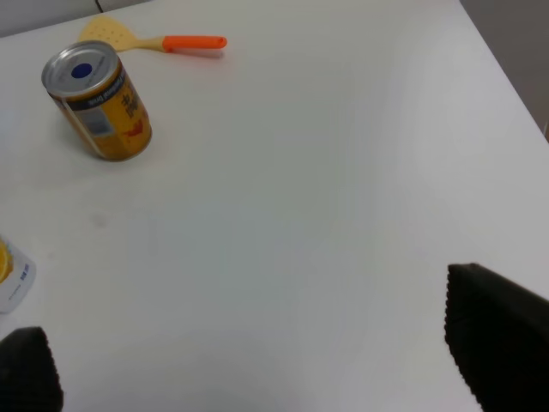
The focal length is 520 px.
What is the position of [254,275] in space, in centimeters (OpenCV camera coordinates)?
(-1.4, 5.0, 39.0)

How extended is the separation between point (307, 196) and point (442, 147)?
0.126m

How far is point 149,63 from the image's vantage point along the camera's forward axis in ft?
1.881

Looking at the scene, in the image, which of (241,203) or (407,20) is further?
(407,20)

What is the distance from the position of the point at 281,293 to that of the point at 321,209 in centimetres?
8.2

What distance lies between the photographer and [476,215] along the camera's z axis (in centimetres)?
40.1

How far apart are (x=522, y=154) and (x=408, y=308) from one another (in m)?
0.178

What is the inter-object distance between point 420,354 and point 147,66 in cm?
41.3

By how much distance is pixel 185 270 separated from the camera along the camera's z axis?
40.0cm

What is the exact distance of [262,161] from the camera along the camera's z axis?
46.3 cm

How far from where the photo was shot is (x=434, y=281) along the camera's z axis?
0.370 meters

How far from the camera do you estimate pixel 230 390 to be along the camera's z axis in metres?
0.337

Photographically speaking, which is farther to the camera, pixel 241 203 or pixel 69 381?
pixel 241 203

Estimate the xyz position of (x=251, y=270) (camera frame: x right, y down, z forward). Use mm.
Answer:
(-16, 47, 392)

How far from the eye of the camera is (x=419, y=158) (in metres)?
0.444

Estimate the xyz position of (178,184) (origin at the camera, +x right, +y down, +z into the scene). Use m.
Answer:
(-0.083, -0.022, 0.457)

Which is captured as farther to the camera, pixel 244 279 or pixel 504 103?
pixel 504 103

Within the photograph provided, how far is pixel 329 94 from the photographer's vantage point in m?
0.509

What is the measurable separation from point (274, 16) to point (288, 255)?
12.87 inches

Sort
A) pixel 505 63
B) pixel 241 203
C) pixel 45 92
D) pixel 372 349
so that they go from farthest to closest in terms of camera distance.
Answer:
pixel 505 63, pixel 45 92, pixel 241 203, pixel 372 349

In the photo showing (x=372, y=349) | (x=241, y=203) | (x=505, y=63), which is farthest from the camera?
(x=505, y=63)

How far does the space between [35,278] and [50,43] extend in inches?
13.15

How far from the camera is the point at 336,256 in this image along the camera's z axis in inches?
15.42
